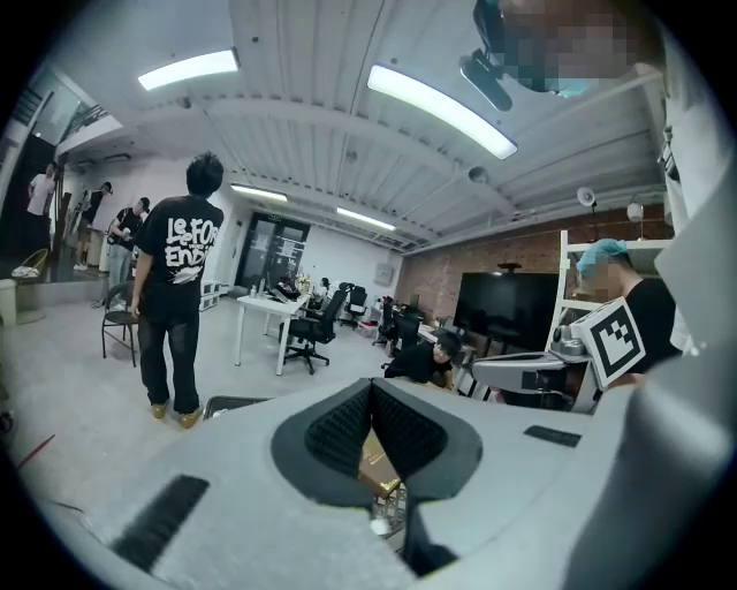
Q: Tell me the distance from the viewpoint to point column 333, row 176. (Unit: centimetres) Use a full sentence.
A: From the lens, point column 333, row 176 is about 263.3 centimetres away.
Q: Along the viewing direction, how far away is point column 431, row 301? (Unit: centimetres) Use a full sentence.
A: Point column 431, row 301 has a depth from the camera of 351.2 centimetres.
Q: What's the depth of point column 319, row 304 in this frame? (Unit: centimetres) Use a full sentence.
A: Seen from the camera, point column 319, row 304 lies at a depth of 386.8 centimetres.
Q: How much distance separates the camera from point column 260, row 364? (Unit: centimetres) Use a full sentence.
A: The depth of point column 260, row 364 is 176.1 centimetres.
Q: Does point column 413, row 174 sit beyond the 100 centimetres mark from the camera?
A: yes
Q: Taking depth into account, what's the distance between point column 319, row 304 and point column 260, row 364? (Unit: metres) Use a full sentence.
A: The segment joining point column 319, row 304 and point column 260, row 364 has a length of 2.187 metres.
